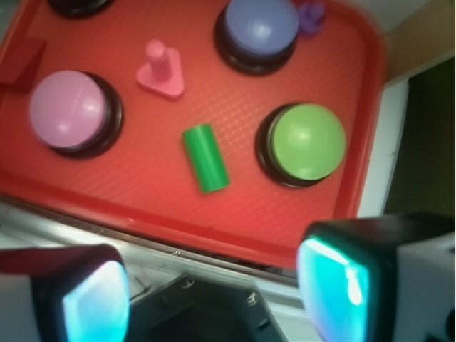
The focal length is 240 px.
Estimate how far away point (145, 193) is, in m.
0.230
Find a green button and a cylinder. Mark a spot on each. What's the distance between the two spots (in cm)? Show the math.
Green button: at (308, 135), depth ≈ 21.0 cm
Cylinder: at (203, 149), depth ≈ 21.0 cm
Offset across the image ≈ 9.5 cm
Depth offset = 21.0 - 21.0 = 0.0 cm
Total distance = sqrt(offset across the image^2 + depth offset^2) = sqrt(9.5^2 + 0.0^2) = 9.5 cm
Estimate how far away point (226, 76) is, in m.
0.243
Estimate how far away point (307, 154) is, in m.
0.211
